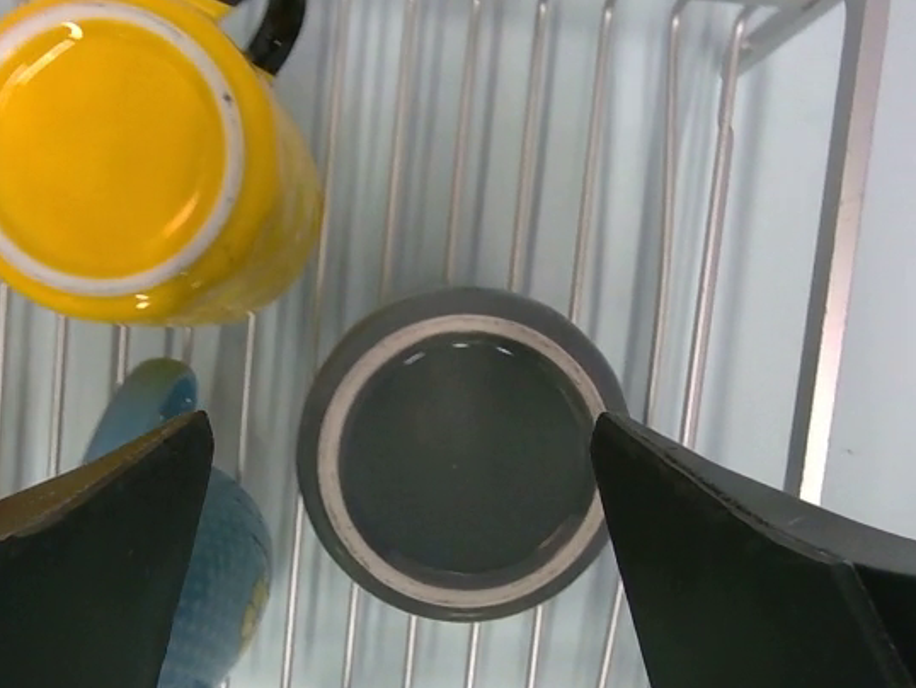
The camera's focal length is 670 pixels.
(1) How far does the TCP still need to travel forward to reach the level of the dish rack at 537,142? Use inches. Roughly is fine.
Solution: about 6 in
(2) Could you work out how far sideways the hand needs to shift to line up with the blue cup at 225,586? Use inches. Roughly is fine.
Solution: 2 in to the left
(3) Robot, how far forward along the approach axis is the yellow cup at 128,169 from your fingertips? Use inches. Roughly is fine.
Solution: about 2 in
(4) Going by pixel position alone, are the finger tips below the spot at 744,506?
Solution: no
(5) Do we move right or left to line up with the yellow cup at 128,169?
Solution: left
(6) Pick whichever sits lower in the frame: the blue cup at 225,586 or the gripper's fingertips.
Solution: the blue cup at 225,586
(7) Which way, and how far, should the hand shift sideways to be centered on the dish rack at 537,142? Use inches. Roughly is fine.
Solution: 2 in to the right
